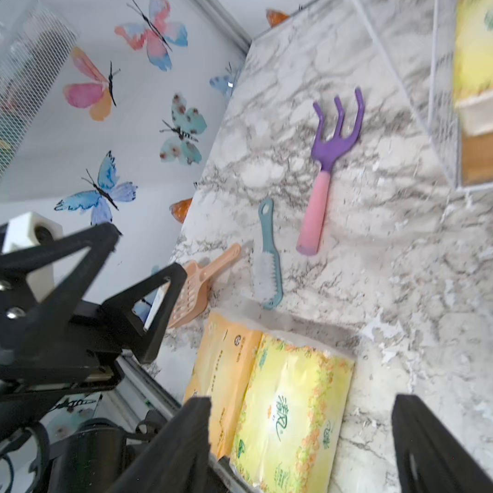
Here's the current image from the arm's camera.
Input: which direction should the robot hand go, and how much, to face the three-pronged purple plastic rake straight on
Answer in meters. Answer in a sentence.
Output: Translate 0.049 metres right and 0.007 metres up.
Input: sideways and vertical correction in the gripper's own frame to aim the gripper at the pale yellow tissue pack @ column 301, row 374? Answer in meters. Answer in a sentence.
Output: You'd move 0.006 metres right and 0.130 metres down.
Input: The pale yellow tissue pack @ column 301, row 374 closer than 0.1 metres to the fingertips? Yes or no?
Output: no
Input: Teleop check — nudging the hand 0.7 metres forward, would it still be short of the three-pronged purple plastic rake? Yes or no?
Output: no
